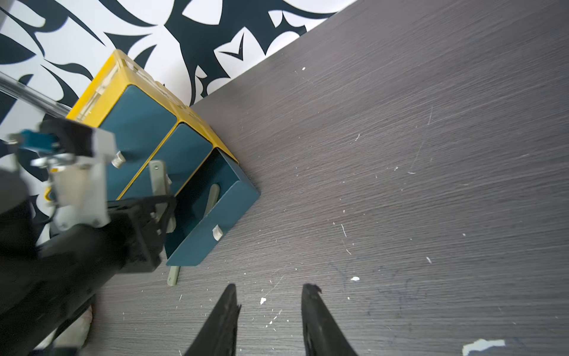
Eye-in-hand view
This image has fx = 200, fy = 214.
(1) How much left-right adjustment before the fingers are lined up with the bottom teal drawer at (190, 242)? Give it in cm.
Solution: Probably 14.5 cm to the left.
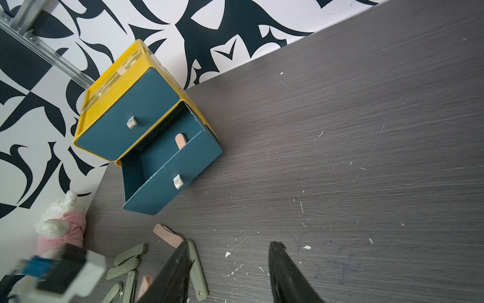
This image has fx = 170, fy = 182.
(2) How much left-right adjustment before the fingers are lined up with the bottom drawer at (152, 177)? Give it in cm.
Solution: Probably 13.9 cm to the left.
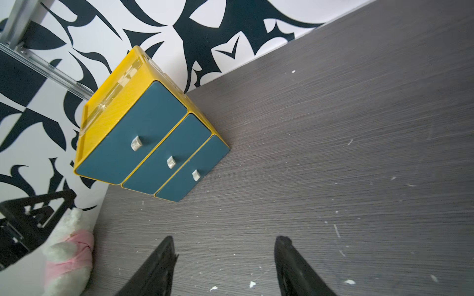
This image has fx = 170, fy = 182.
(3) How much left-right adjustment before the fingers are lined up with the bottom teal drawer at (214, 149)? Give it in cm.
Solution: Probably 3.4 cm to the left.
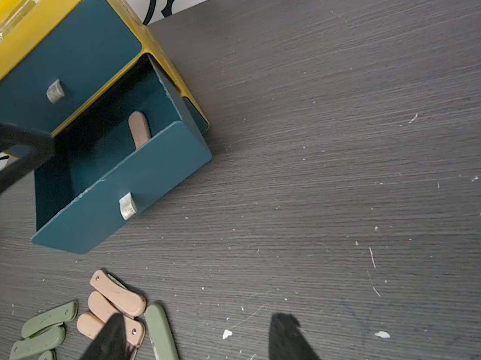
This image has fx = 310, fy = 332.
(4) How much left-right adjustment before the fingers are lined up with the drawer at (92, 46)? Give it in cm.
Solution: Probably 11.0 cm to the left.
